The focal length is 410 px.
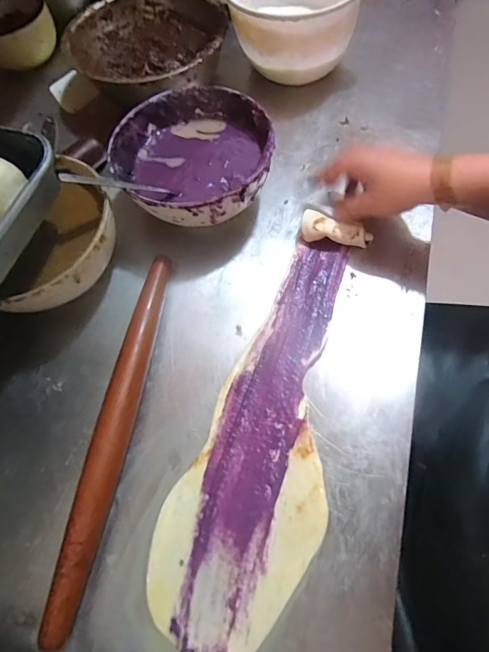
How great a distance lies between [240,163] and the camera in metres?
0.467

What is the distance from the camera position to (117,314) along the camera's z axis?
0.468m

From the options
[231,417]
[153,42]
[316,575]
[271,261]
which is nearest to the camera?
[316,575]

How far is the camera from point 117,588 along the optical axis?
1.195 ft

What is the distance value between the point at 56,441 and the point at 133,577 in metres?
0.144

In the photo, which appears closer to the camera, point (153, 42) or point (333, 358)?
point (333, 358)

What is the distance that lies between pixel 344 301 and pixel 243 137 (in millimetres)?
231

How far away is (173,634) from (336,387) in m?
0.237

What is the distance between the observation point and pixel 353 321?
1.391 ft

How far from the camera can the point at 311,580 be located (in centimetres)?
33.9

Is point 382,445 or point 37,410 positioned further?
point 37,410

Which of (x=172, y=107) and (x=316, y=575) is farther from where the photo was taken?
(x=172, y=107)

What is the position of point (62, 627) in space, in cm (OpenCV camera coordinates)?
(-13.2, 22.0, 33.3)

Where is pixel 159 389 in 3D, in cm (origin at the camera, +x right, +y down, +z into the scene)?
(-8.3, 6.1, 42.4)

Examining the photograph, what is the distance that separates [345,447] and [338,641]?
139 mm

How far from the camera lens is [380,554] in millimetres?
341

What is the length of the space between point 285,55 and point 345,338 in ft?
1.261

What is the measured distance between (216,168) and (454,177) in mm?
254

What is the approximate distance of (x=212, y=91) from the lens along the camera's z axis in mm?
479

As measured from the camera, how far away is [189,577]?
1.166 feet

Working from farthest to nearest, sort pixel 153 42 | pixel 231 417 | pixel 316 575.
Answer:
pixel 153 42 > pixel 231 417 > pixel 316 575

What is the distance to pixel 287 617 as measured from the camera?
13.11 inches

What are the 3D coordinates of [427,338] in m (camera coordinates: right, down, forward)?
(0.212, 0.014, 0.457)
